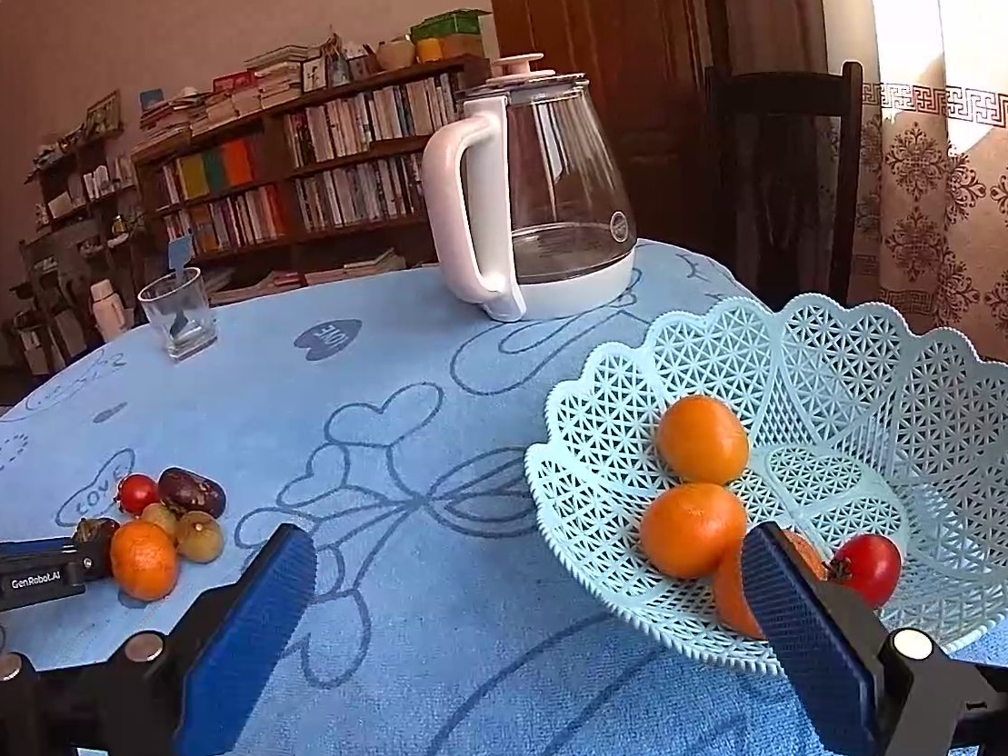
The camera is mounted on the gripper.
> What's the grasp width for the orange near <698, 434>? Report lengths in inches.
1.4
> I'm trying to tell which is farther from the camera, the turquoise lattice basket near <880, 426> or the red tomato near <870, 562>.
turquoise lattice basket
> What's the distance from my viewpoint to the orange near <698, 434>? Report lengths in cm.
22.9
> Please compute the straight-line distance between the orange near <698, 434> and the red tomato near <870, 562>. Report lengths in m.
0.093
